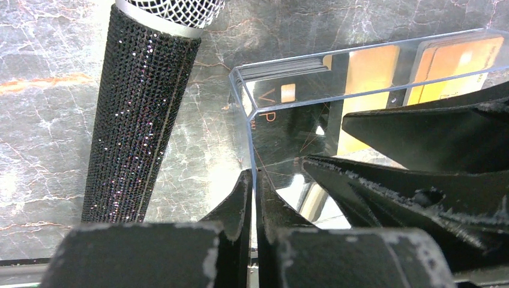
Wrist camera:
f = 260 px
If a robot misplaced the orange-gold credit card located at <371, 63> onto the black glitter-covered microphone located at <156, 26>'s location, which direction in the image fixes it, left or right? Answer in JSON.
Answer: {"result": "right"}
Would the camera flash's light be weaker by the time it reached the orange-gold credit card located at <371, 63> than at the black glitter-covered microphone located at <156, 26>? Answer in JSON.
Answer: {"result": "yes"}
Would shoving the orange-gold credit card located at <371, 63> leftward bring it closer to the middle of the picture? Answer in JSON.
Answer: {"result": "yes"}
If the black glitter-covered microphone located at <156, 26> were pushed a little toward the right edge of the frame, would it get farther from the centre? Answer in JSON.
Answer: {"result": "no"}
